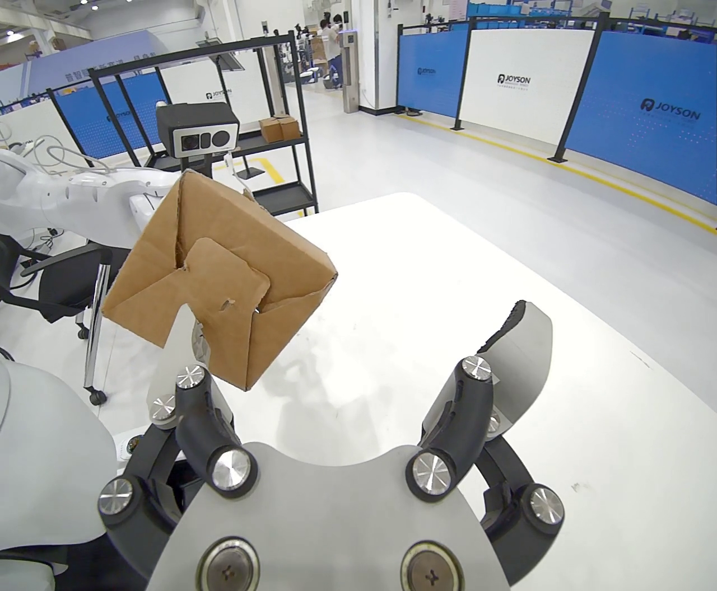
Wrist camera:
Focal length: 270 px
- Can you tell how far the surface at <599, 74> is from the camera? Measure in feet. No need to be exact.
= 6
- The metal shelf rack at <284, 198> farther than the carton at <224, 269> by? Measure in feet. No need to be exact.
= 4
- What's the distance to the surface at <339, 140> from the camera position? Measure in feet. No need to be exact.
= 11
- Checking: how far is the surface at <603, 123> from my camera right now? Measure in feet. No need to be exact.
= 6
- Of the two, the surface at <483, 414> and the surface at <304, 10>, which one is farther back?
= surface at <304, 10>
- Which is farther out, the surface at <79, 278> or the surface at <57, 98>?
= surface at <57, 98>
